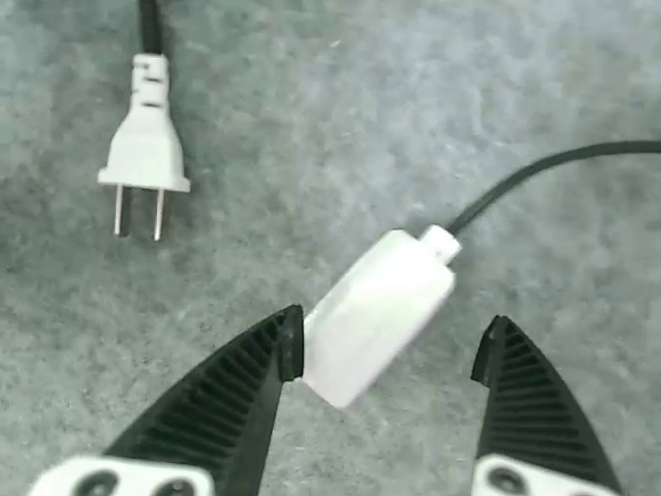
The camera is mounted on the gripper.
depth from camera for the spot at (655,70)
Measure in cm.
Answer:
15.3
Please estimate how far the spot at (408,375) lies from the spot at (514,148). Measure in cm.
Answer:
8.6
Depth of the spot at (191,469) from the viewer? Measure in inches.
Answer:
2.9
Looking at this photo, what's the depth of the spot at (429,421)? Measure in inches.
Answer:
6.6
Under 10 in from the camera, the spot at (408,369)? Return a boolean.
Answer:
True
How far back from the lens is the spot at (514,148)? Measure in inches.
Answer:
6.2
